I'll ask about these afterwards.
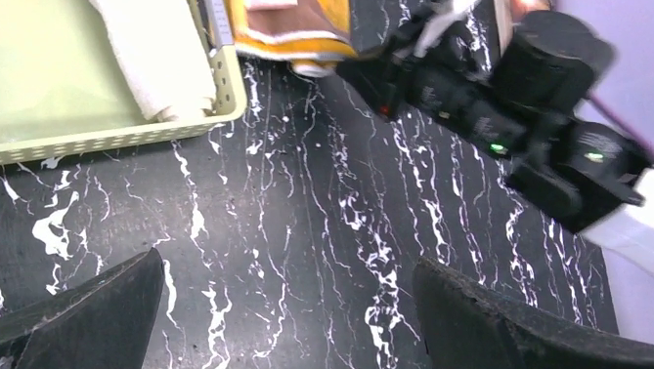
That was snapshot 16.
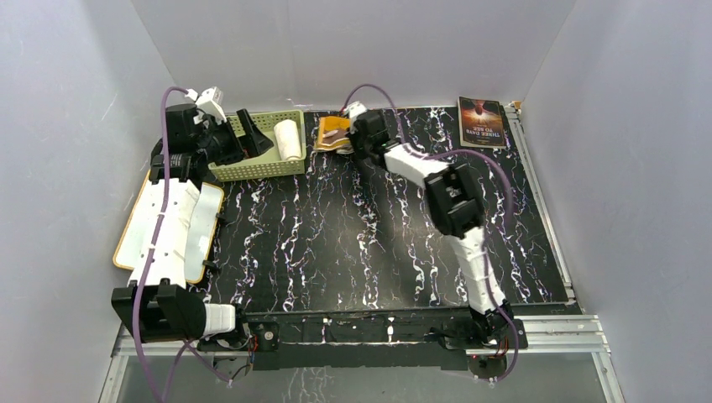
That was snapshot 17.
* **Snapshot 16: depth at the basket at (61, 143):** 0.282 m
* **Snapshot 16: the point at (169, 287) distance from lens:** 0.377 m
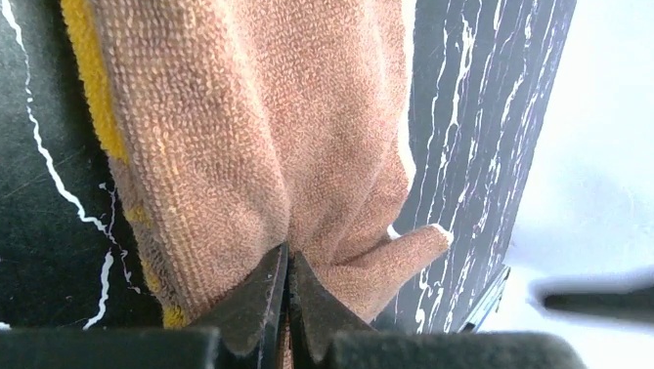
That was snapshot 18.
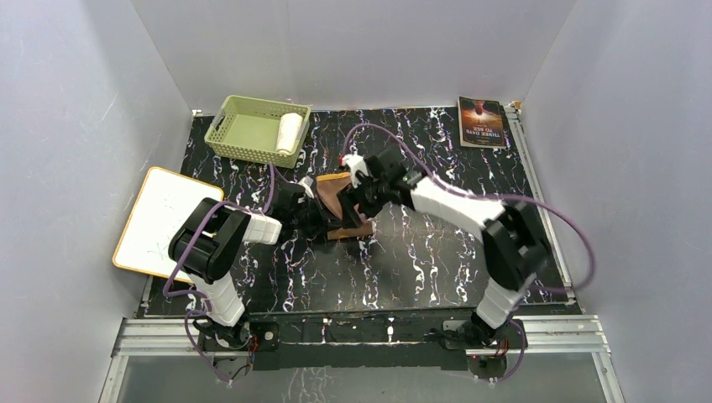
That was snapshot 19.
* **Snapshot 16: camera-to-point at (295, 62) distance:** 0.457 m
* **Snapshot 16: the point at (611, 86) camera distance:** 0.808 m
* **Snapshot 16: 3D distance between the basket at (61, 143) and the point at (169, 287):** 0.162 m
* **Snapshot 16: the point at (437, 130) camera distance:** 0.605 m
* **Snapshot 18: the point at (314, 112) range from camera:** 0.136 m
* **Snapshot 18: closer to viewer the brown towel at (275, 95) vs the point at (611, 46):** the brown towel at (275, 95)
